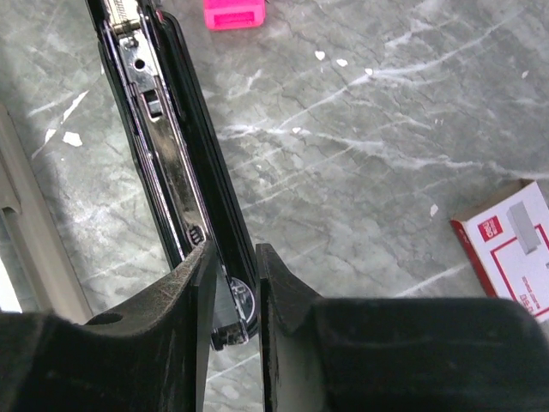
How far away does point <7, 240> sit from the point where this was shot (inches)? Answer: 6.0 inches
How far away does point <455, 218> sit from the point where this was shot (inches)? Answer: 7.3 inches
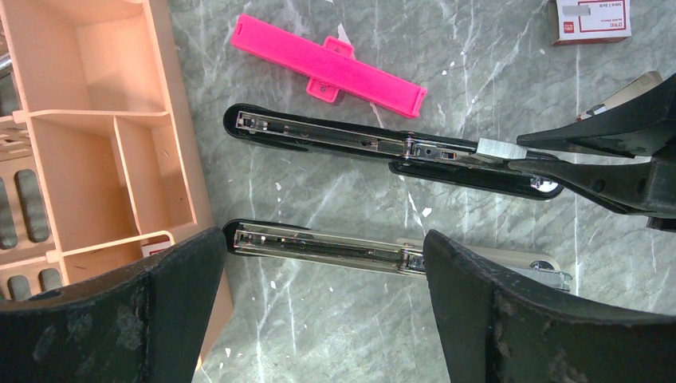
How far away does point <154, 283> sit from the point where this was shot (inches)? Answer: 3.6 inches
How far away does point <644, 45> sit from the point where this was shot (inches)? Answer: 12.3 inches
